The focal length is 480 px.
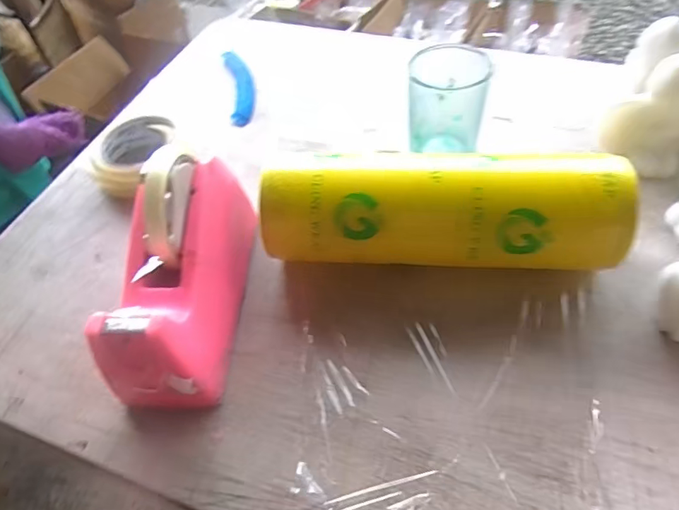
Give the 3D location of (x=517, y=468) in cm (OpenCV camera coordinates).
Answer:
(11.4, 13.7, 30.9)

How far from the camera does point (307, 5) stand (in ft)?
5.11

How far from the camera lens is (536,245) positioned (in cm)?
34.0

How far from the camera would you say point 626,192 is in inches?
12.91

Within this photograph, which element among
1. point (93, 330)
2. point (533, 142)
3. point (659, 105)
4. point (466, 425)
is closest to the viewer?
point (93, 330)

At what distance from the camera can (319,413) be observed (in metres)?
0.34

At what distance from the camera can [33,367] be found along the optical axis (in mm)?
382

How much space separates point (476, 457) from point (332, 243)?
176 mm

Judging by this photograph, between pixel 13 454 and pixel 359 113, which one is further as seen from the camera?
pixel 13 454

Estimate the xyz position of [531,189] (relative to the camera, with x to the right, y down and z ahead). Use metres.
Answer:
(0.135, -0.047, 0.340)

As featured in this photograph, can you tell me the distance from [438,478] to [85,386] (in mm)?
267

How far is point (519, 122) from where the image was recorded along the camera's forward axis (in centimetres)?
51.1

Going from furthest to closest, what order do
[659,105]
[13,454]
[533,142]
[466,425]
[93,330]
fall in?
[13,454], [533,142], [659,105], [466,425], [93,330]

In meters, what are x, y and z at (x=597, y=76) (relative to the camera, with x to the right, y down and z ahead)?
(0.261, -0.181, 0.486)

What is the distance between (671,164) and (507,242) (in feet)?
0.73

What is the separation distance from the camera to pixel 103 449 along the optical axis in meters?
0.34

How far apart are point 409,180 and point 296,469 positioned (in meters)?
0.21

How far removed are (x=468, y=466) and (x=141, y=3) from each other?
1828 mm

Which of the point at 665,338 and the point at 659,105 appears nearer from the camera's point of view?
the point at 665,338

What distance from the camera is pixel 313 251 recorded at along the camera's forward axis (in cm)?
36.3

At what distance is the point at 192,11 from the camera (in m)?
2.23

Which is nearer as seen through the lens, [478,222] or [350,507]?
[350,507]

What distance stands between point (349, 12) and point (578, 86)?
46.03 inches
